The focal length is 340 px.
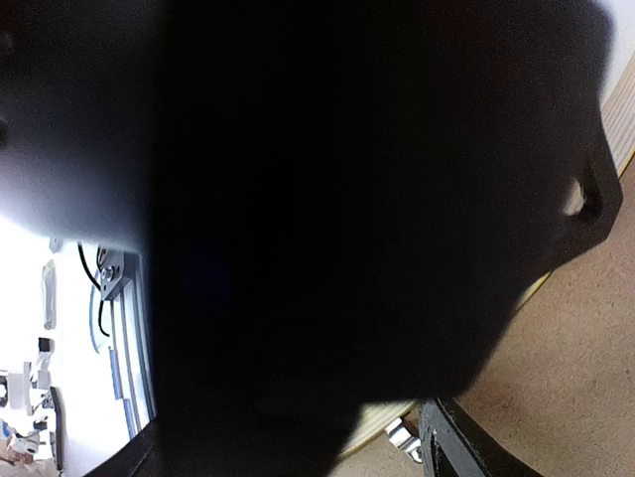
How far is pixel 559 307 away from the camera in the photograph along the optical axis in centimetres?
8.8

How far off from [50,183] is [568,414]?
0.447 ft

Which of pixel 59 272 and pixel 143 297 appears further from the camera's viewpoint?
pixel 59 272

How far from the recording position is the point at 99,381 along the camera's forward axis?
0.29 metres

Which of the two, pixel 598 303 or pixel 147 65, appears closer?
pixel 147 65

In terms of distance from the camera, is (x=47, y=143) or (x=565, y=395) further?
(x=565, y=395)

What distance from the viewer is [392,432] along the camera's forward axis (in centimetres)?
11.3

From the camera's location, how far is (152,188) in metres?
0.04

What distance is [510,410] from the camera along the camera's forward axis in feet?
0.29

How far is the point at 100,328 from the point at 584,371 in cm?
38.3

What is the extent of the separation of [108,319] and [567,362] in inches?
13.71

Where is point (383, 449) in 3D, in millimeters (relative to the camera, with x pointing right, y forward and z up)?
(28, 113, -82)

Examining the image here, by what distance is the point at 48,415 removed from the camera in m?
0.43

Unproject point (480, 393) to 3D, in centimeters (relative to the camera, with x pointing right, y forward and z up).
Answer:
(5.8, 9.8, -5.2)

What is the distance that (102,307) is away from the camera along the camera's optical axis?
1.007 ft

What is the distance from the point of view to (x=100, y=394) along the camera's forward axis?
28.5 centimetres

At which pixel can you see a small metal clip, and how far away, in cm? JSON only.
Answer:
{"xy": [402, 434], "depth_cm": 11.0}

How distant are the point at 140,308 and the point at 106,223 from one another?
0.784ft
